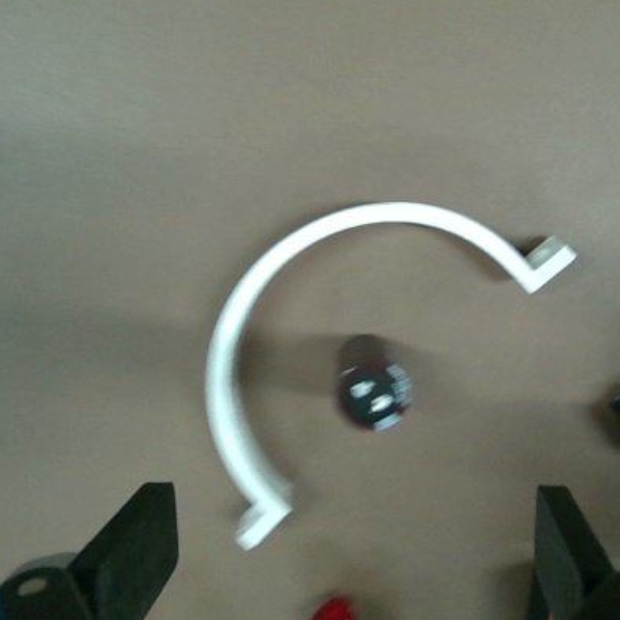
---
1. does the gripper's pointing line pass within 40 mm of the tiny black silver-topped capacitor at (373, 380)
Yes
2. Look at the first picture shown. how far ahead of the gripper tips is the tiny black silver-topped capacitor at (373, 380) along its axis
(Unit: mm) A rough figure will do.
84
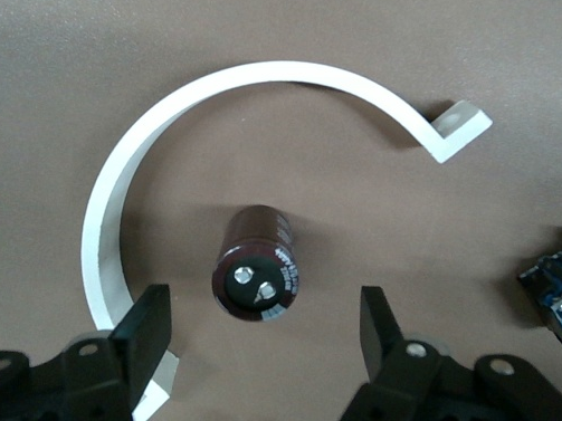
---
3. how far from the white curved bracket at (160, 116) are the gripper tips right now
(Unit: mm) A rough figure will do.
86
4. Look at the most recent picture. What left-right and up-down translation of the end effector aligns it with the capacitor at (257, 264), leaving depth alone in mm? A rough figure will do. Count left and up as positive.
(+1, +27)
